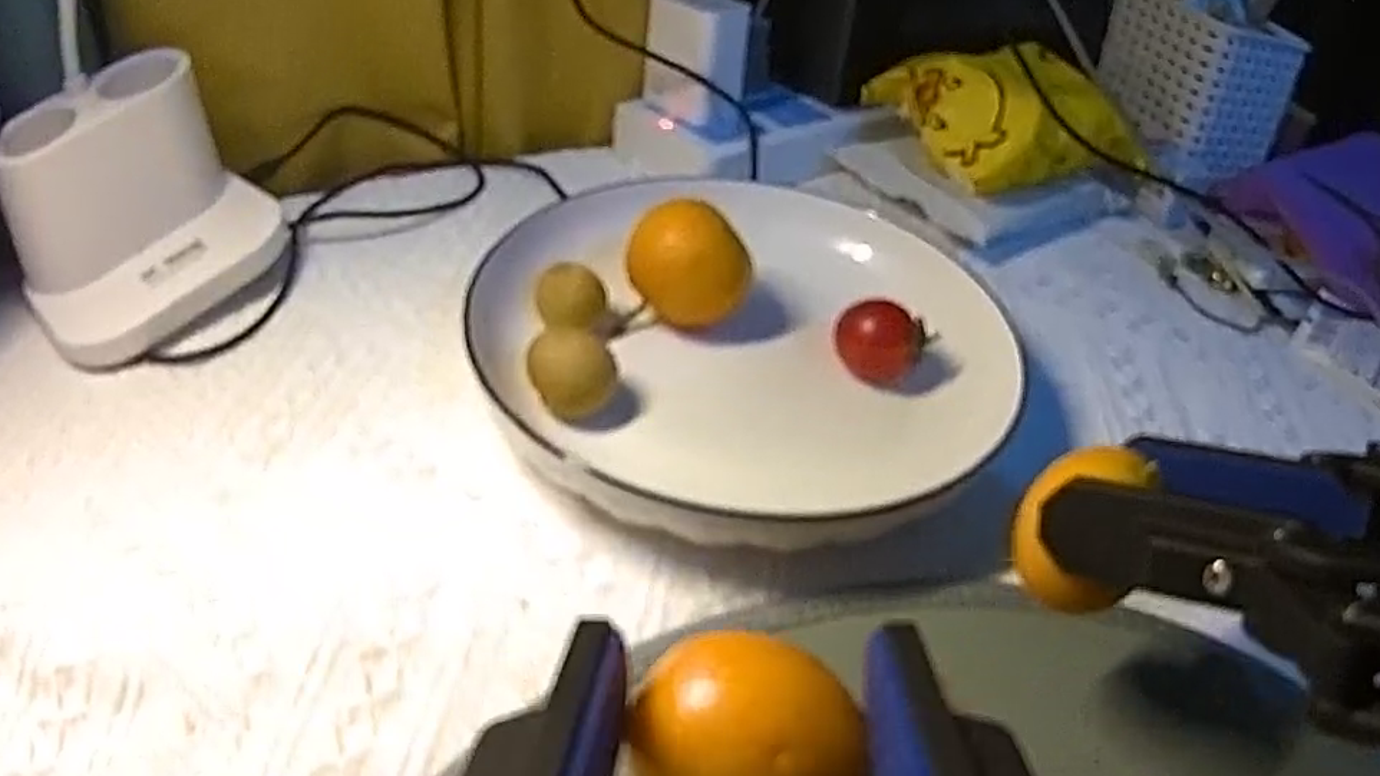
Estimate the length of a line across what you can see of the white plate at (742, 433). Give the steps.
True span ≈ 17.0 cm
Edges: (467, 343), (1027, 387)
Span in the image = √((1027 - 467)² + (387 - 343)²) = 562 px
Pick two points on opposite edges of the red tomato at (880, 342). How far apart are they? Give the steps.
True span ≈ 2.9 cm
Edges: (846, 308), (909, 371)
Span in the image = √((909 - 846)² + (371 - 308)²) = 89 px
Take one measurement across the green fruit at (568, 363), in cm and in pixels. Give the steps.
True span ≈ 2.8 cm
Edges: (544, 330), (601, 409)
Span in the image = √((601 - 544)² + (409 - 330)²) = 97 px
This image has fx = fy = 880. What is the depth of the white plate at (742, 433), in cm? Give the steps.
Depth = focal length × true span / span in the image = 880 × 17.0 / 562 = 26.6 cm
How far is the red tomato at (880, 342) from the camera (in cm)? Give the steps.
Depth = focal length × true span / span in the image = 880 × 2.9 / 89 = 28.7 cm
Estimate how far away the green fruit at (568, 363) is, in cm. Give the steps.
Depth = focal length × true span / span in the image = 880 × 2.8 / 97 = 25.4 cm
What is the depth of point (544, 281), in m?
0.278
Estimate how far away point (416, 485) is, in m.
0.238
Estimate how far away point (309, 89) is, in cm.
32.8
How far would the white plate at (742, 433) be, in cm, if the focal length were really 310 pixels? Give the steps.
Depth = focal length × true span / span in the image = 310 × 17.0 / 562 = 9.4 cm
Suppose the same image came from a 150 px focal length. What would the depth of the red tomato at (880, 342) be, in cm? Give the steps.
Depth = focal length × true span / span in the image = 150 × 2.9 / 89 = 4.9 cm
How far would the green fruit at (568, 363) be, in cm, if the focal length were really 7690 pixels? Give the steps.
Depth = focal length × true span / span in the image = 7690 × 2.8 / 97 = 222.0 cm
